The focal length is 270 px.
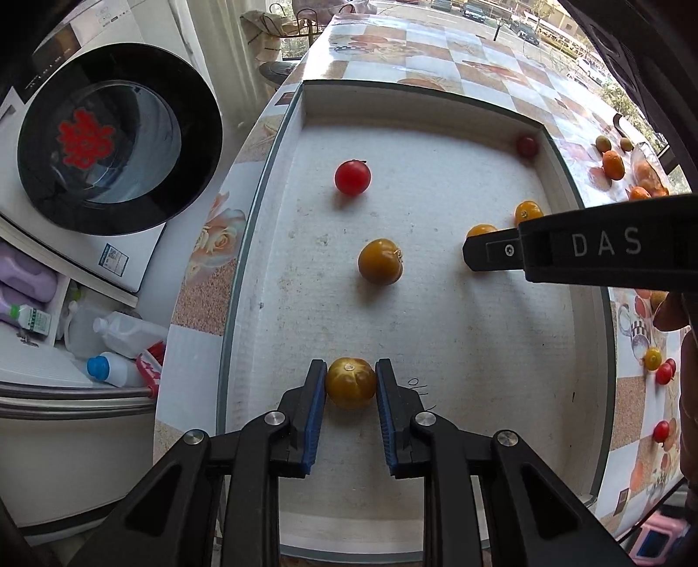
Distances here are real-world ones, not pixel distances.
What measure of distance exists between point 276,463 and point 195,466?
0.023 m

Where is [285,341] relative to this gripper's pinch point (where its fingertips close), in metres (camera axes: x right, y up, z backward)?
(-0.034, 0.013, -0.003)

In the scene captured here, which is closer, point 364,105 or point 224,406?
point 224,406

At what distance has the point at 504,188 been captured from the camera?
0.165 m

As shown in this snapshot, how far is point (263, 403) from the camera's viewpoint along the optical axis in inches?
4.89

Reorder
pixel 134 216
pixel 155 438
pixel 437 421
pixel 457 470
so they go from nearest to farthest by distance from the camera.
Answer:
1. pixel 457 470
2. pixel 437 421
3. pixel 155 438
4. pixel 134 216

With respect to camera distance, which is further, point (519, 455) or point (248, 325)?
point (248, 325)

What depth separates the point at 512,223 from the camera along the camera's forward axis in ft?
0.508

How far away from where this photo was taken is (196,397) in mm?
128

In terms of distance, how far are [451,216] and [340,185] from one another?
2.79 inches

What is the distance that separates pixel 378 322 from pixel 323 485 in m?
0.090

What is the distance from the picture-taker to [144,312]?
0.696 metres

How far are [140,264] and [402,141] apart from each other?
2.856ft

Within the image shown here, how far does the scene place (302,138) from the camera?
0.575ft

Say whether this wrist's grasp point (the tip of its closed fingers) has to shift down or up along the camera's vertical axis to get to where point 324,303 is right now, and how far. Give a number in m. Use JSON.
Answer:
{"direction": "up", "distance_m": 0.032}

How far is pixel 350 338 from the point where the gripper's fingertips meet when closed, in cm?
1.5

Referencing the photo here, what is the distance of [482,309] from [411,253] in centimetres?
5.1

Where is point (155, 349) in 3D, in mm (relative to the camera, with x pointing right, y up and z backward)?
(-495, -128, -541)

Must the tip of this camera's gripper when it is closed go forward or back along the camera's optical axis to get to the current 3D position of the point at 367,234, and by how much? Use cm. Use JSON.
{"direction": "forward", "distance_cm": 1.9}

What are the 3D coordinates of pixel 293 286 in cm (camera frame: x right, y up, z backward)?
(-3.1, 0.6, -14.2)

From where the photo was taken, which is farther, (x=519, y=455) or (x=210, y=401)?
(x=210, y=401)

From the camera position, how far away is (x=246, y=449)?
0.200 feet

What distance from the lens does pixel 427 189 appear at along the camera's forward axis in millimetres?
160

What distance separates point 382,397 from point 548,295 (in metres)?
0.132

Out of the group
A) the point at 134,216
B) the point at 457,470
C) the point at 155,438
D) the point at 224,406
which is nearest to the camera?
the point at 457,470

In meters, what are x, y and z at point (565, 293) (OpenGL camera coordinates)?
(0.147, 0.003, -0.142)

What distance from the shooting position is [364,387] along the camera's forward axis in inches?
4.25
